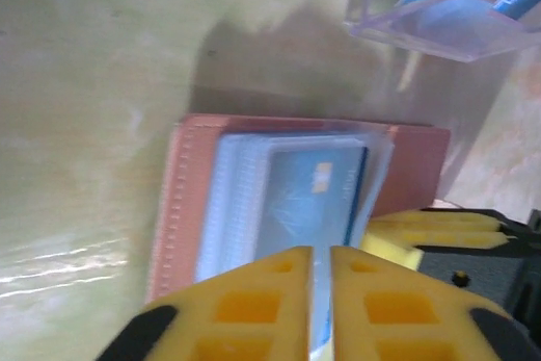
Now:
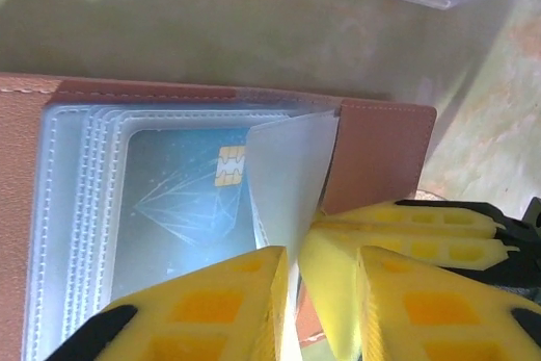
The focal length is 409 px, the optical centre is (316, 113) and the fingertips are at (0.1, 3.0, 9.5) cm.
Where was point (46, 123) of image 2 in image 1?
[219, 147]
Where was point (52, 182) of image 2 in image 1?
[220, 189]
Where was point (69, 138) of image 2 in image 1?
[231, 158]
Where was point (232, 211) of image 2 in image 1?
[320, 212]
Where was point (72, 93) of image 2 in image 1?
[234, 126]
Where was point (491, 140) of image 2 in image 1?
[505, 172]
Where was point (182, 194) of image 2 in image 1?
[294, 199]
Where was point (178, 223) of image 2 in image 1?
[290, 221]
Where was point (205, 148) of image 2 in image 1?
[309, 164]
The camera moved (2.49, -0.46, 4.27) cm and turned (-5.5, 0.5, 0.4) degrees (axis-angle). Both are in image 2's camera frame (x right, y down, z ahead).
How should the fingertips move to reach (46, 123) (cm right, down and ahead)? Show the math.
Same point in image 1: (219, 147)
Lens distortion: small
With the camera's turn undone = (219, 147) rotated by (5.5, -0.5, -0.4) degrees = (216, 108)
Disparity in x = 216 - 46 = 170 px
Pixels from centre = 216 - 316 = -100 px
Depth = (focal length * move right - pixels from centre * move ahead) / disparity = (409 * 2.49 - (-100) * 4.27) / 170 = (1018.41 - (-427)) / 170 = 1445.41 / 170 = 8.5 cm
Right of the camera = (x - centre x) * depth / focal length = (46 - 316) * 8.5 / 409 = -5.6 cm
Down from the camera = (y - centre y) * depth / focal length = (123 - 113) * 8.5 / 409 = 0.2 cm
From the fingertips = (right, down, depth) - fingertips = (-5.6, 0.2, 8.5) - (0.1, 3.0, 9.5) = (-5.7, -2.8, -1.0) cm
If I closed now, would that point be between the fingertips? no
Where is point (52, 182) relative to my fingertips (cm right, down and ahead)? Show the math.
Same point in image 1: (220, 189)
Lens distortion: small
With the camera's turn undone = (220, 189) rotated by (5.5, -0.5, -0.4) degrees = (218, 150)
Disparity in x = 218 - 52 = 166 px
Pixels from centre = 218 - 316 = -98 px
Depth = (focal length * move right - pixels from centre * move ahead) / disparity = (409 * 2.49 - (-98) * 4.27) / 166 = (1018.41 - (-418.46)) / 166 = 1436.87 / 166 = 8.7 cm
Right of the camera = (x - centre x) * depth / focal length = (52 - 316) * 8.7 / 409 = -5.6 cm
Down from the camera = (y - centre y) * depth / focal length = (182 - 113) * 8.7 / 409 = 1.5 cm
From the fingertips = (right, down, depth) - fingertips = (-5.6, 1.5, 8.7) - (0.1, 3.0, 9.5) = (-5.7, -1.5, -0.8) cm
If I closed now, would that point be between the fingertips? no
